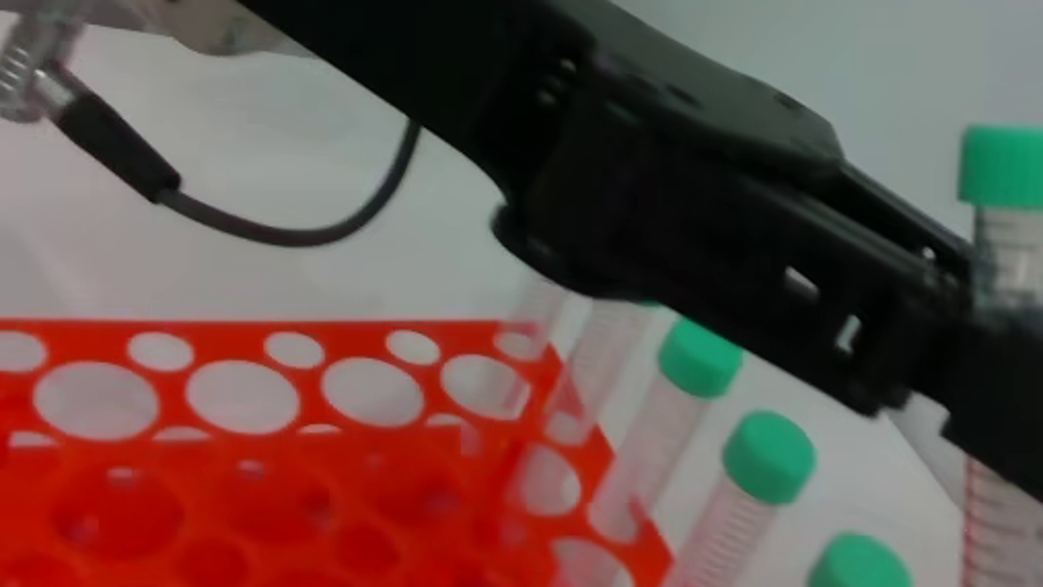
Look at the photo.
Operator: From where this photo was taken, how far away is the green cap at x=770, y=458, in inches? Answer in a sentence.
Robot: Seen from the camera, the green cap at x=770, y=458 lies at a depth of 11.3 inches.
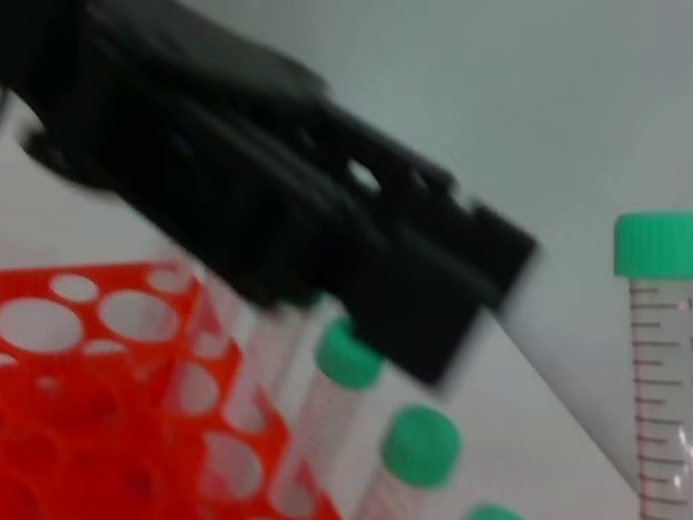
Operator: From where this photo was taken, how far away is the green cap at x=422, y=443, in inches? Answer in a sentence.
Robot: Seen from the camera, the green cap at x=422, y=443 lies at a depth of 10.7 inches.
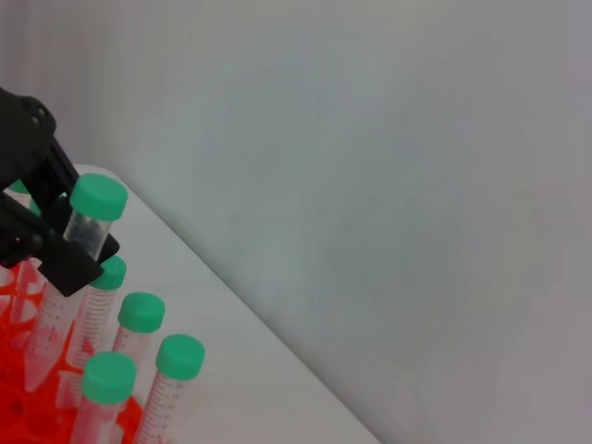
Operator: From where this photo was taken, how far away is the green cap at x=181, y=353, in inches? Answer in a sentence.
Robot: Seen from the camera, the green cap at x=181, y=353 lies at a depth of 9.4 inches.
